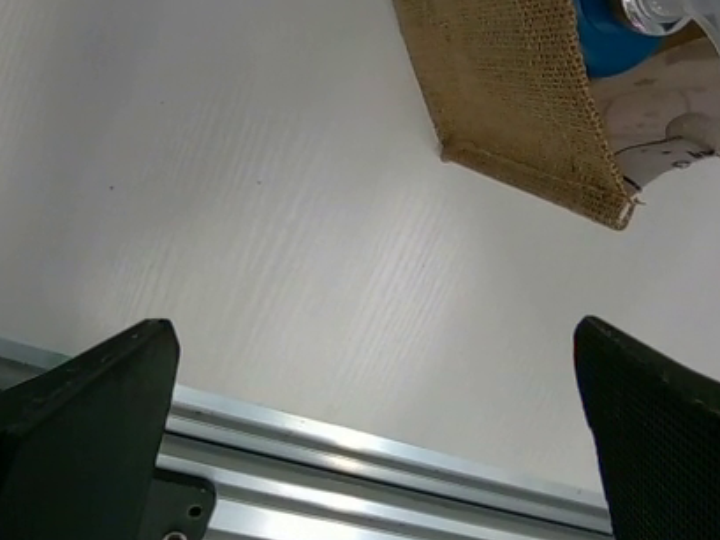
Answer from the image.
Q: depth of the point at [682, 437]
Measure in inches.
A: 3.8 inches
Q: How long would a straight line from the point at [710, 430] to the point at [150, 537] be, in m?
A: 0.361 metres
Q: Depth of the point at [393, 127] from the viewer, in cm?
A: 35.4 centimetres
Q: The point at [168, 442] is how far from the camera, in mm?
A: 381 millimetres
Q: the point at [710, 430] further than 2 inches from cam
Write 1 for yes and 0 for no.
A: 1
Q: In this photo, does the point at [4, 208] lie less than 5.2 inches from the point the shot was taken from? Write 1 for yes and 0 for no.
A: 0
